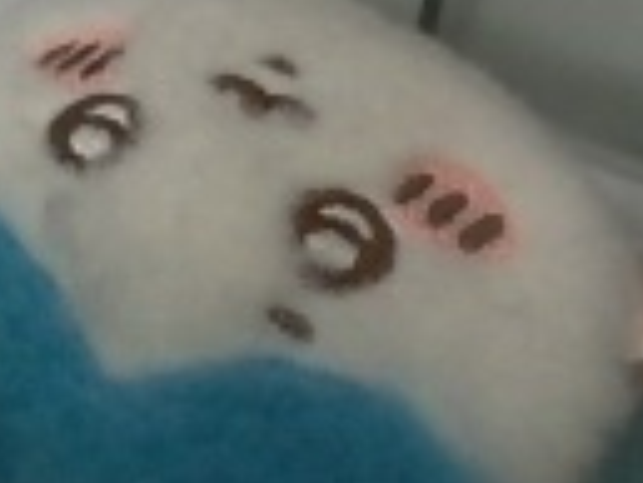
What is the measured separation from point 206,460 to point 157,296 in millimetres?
11

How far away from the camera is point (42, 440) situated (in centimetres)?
7.2

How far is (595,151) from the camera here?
11.6cm

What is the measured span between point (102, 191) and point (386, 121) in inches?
0.80

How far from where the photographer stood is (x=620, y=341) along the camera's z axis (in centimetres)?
7.9

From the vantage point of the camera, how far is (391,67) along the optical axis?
79 mm

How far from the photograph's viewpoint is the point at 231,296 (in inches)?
2.82

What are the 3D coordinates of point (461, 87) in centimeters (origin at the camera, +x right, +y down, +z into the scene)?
(1.0, -1.1, 8.1)

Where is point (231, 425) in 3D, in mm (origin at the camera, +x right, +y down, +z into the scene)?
(-6, 12, 71)

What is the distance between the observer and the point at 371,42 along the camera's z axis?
8.2 cm

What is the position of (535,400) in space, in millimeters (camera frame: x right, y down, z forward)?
(14, 10, 74)

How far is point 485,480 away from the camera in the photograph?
0.237 feet

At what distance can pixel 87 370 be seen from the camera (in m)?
0.072

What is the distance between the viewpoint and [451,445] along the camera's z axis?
0.072 metres

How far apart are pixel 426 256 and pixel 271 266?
10 mm
